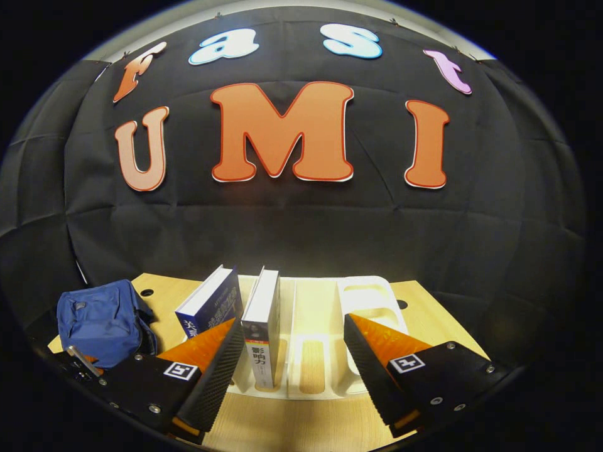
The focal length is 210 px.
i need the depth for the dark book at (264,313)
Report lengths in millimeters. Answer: ~206 mm
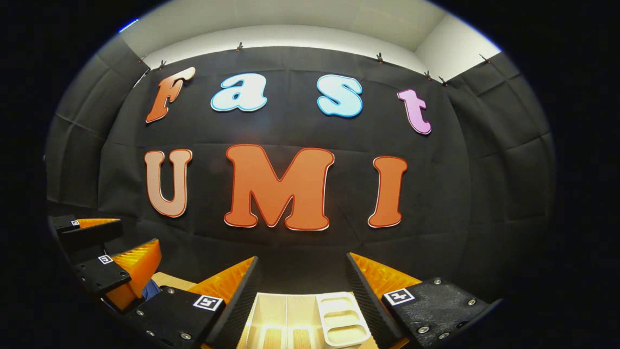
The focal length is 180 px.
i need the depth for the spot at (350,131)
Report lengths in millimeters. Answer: ~611 mm
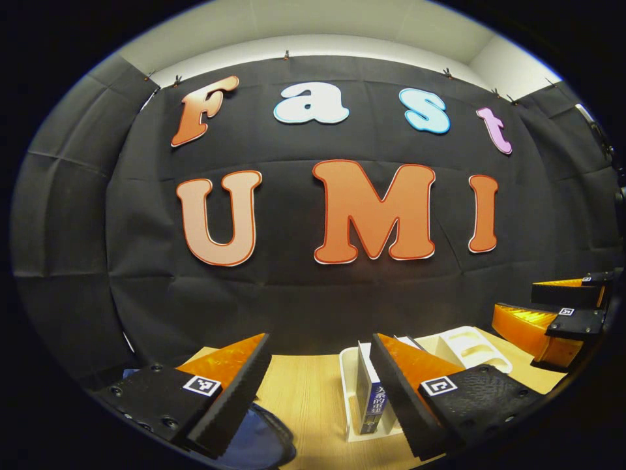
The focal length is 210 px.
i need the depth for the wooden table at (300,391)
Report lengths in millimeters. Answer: ~416 mm
